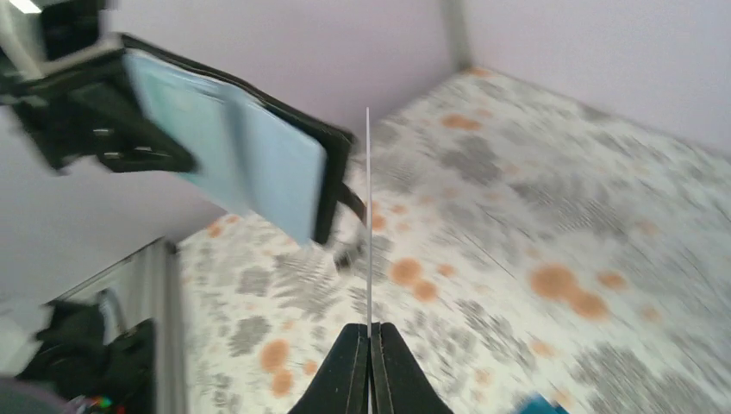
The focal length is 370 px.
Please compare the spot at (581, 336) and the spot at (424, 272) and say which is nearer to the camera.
spot at (581, 336)
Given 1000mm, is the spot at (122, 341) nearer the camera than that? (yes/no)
Yes.
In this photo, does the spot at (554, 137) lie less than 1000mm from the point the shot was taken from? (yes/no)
Yes.
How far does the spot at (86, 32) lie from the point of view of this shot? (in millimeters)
232
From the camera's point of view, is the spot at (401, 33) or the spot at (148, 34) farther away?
spot at (401, 33)
